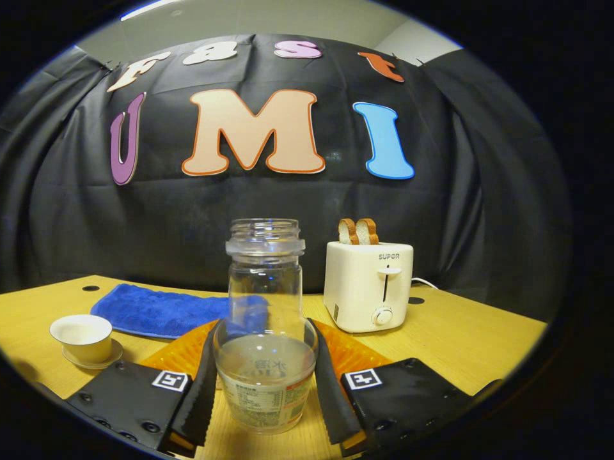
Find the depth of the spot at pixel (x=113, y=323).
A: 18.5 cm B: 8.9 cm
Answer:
A
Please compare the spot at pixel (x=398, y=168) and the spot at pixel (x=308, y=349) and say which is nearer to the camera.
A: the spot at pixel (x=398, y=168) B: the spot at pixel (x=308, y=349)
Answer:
B
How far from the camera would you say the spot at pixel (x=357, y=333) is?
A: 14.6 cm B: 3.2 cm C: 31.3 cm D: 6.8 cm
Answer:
C
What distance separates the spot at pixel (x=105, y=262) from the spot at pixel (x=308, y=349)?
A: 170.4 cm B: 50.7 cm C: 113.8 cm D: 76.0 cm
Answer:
D
